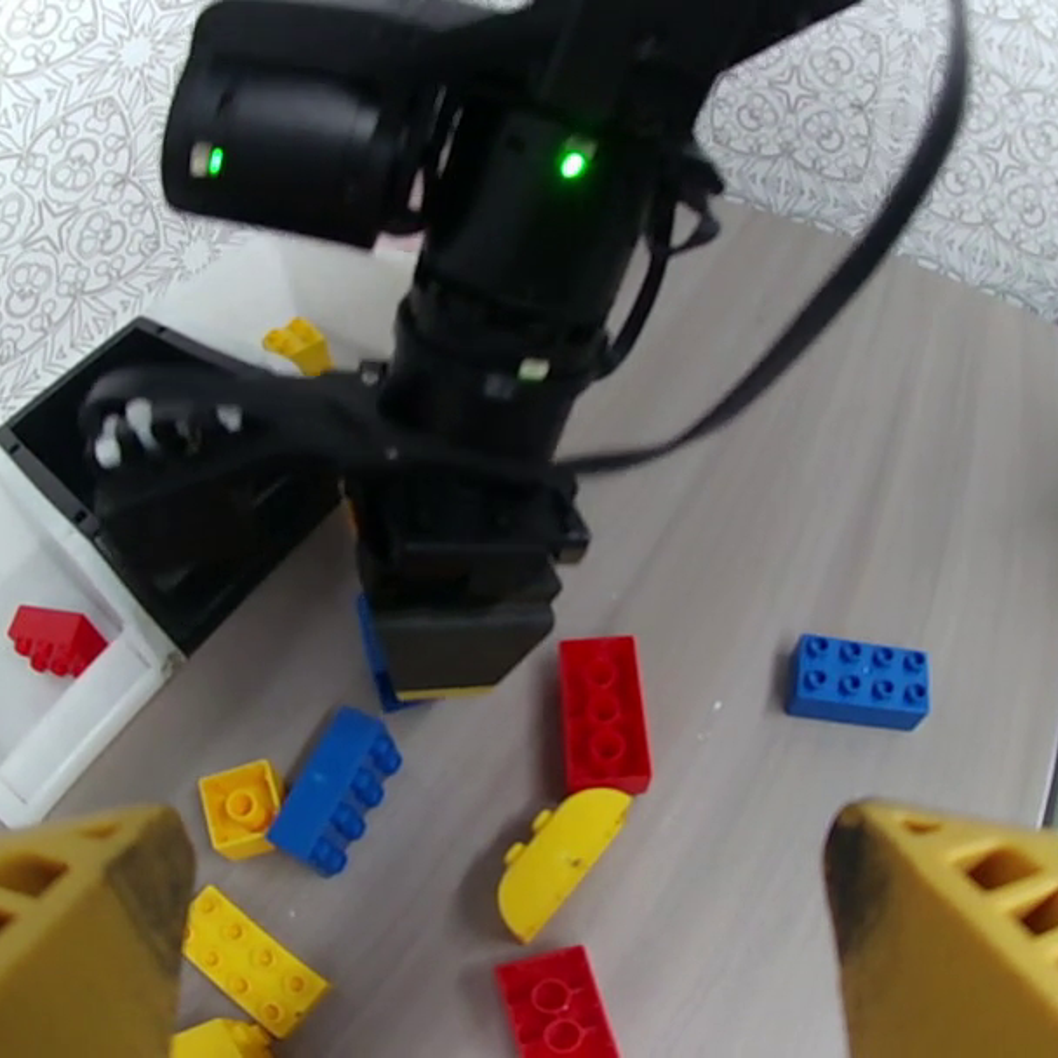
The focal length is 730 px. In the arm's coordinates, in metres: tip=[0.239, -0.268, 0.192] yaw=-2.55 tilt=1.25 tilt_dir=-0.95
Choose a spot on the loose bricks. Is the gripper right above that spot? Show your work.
Loose bricks: pixel (604, 716)
Where the gripper would land: (536, 977)
Gap right in the image ≈ 0.030 m
Gap up in the image ≈ 0.104 m
Image right, in the arm's axes = (cos(yaw), sin(yaw)) = (cos(-2.55), sin(-2.55)) = (-0.830, -0.558)
Image up, in the arm's axes = (-sin(yaw), cos(yaw)) = (0.558, -0.830)
Move = gap right × image right + gap up × image up = 0.030 × (-0.830, -0.558) + 0.104 × (0.558, -0.830) = (0.033, -0.103) m
Target = tip + move = (0.239, -0.268) + (0.033, -0.103) = (0.272, -0.371) m
Length of the move = √(0.033² + (-0.103)²) = 0.108 m
Lined up (within 0.02 m)? 0.108 ≥ 0.02, so no
